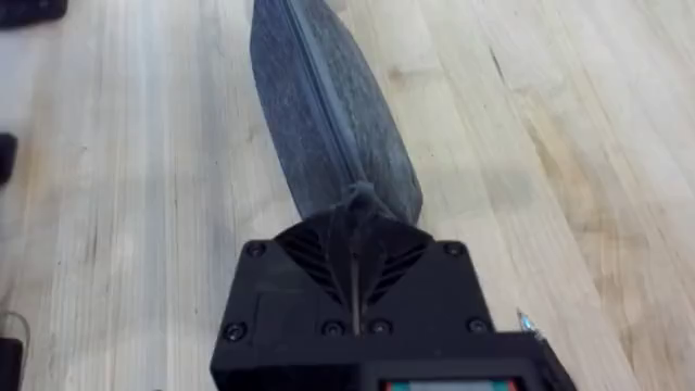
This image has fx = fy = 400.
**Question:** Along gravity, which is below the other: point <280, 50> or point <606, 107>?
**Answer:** It's point <606, 107>.

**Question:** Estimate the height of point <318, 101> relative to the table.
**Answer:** Its height is 8.6 centimetres.

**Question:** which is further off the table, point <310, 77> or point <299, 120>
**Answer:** It's point <310, 77>.

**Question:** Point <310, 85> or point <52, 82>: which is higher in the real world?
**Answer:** It's point <310, 85>.

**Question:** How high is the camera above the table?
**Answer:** It's 27.2 centimetres up.

